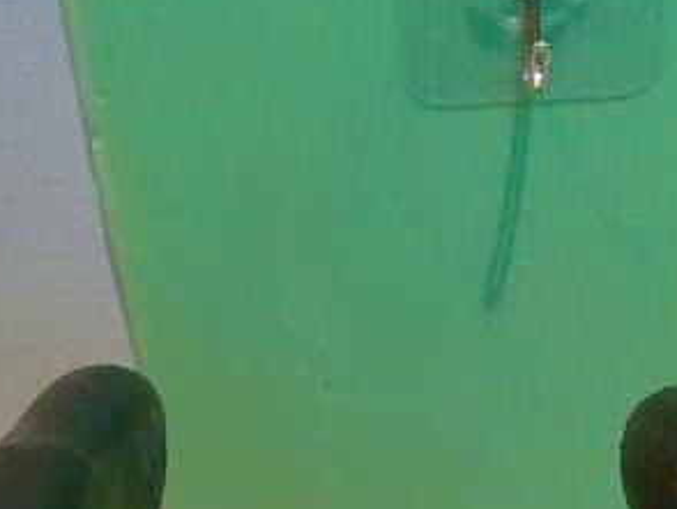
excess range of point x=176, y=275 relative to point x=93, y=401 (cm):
15.5
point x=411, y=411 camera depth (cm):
24.7
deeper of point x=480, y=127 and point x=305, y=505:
point x=305, y=505
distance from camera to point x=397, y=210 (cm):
22.6
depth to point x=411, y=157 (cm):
22.1
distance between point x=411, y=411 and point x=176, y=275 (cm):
7.1
